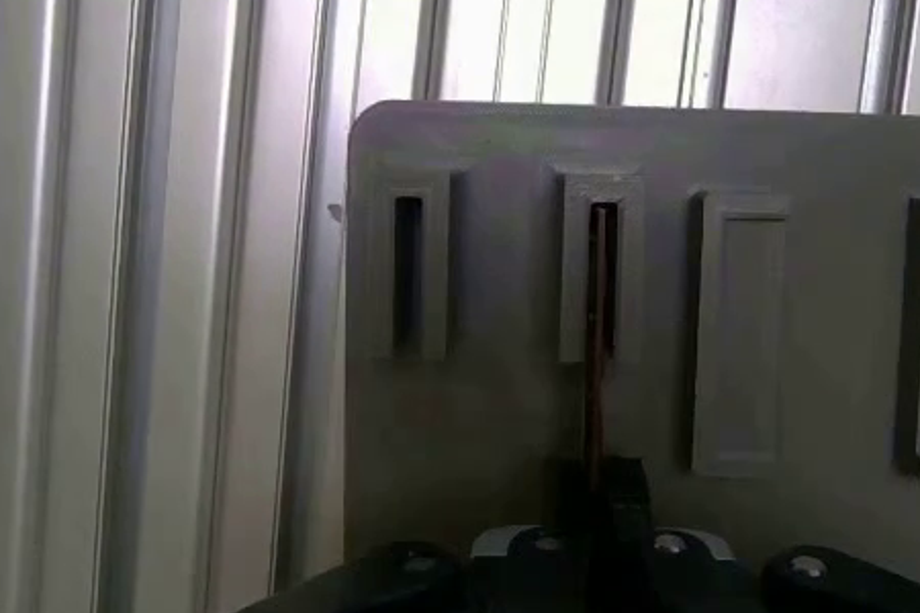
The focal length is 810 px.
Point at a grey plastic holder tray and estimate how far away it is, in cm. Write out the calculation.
Pixel: (857, 368)
Edge pixels: (758, 561), (773, 113)
Size in the image = √((773 - 758)² + (561 - 113)²) = 448 px
Real size ≈ 9.6 cm
Depth = focal length × real size / size in the image = 810 × 9.6 / 448 = 17.4 cm
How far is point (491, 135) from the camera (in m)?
0.17
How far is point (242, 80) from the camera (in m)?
0.18
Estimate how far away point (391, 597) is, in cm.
10.0
